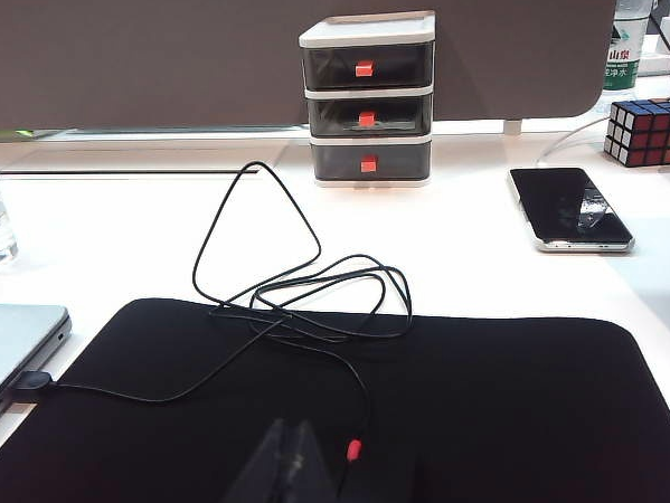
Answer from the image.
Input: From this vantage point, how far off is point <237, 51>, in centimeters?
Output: ~66.4 centimeters
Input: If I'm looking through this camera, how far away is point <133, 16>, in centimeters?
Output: ~66.2 centimeters
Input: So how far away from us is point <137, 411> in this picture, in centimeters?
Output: ~29.5 centimeters
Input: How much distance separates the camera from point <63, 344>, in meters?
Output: ~0.362 meters
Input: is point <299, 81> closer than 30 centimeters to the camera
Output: No
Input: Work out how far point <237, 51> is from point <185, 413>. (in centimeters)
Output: ~51.4 centimeters
